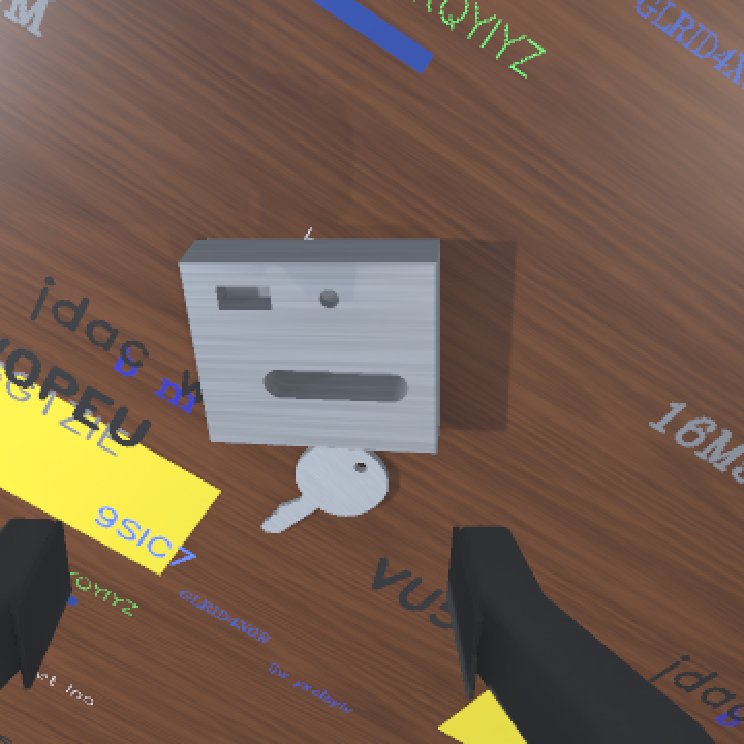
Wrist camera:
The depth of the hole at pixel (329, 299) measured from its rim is 0.3cm.
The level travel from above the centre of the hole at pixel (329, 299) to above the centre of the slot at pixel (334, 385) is 2.6cm.
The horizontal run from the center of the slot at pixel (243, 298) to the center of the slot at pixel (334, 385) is 3.4cm.
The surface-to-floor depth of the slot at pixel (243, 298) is 0.8cm.
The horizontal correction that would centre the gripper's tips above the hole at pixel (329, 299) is 0.7cm.
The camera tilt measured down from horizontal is 57°.
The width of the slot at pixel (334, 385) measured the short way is 0.9cm.
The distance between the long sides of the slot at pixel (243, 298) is 0.7cm.
